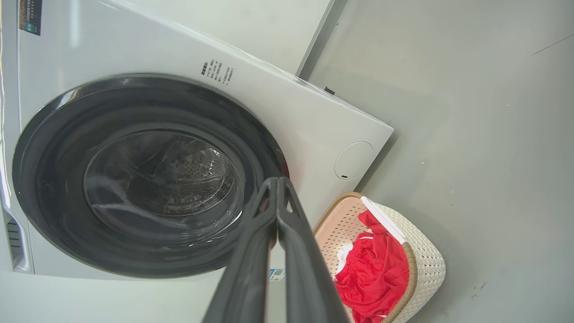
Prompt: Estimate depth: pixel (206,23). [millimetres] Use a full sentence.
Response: The estimated depth of pixel (206,23) from the camera is 838 mm.

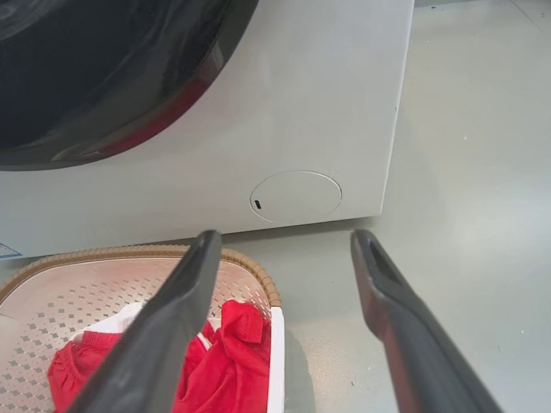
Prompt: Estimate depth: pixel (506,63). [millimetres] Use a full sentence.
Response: The estimated depth of pixel (506,63) from the camera is 667 mm.

